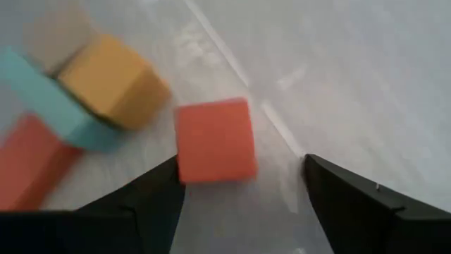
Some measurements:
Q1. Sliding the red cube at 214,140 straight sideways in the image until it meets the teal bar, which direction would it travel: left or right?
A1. left

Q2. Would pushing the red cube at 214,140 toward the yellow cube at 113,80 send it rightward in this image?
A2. no

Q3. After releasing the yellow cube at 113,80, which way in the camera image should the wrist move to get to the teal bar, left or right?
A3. left

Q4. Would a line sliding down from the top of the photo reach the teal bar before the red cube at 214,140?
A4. yes

